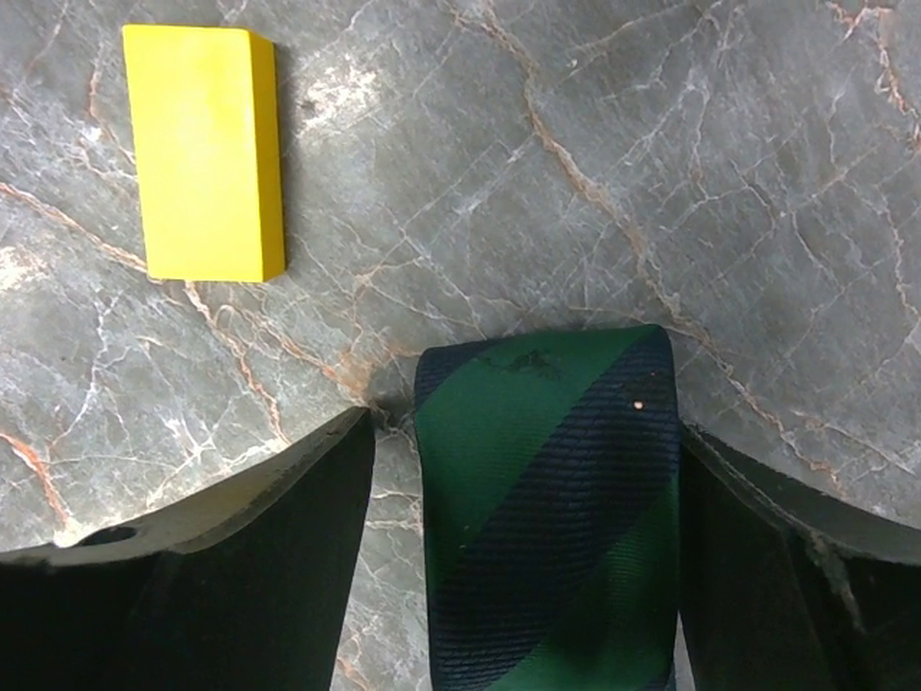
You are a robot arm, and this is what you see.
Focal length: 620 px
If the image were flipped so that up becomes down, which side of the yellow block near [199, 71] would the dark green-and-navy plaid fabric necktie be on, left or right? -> Right.
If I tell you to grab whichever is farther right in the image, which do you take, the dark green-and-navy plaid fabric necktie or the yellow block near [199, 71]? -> The dark green-and-navy plaid fabric necktie.
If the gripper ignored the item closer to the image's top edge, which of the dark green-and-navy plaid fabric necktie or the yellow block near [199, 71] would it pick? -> The dark green-and-navy plaid fabric necktie.
